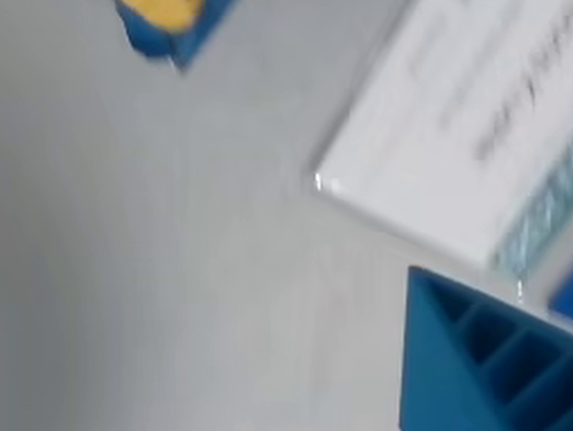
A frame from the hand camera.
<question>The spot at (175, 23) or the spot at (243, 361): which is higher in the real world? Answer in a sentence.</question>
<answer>Of the spot at (175, 23) and the spot at (243, 361), the spot at (175, 23) is higher.</answer>
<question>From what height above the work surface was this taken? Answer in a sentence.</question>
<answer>The lens's height over the work surface is 36.7 cm.</answer>
